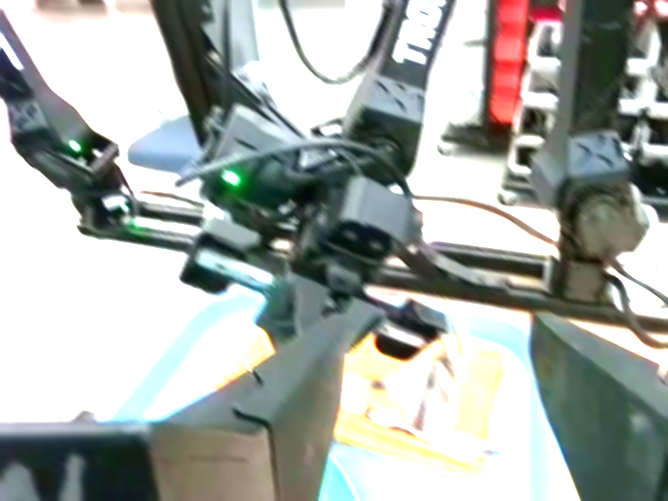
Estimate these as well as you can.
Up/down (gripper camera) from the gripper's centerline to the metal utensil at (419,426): Down.
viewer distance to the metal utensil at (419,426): 13.3 inches.
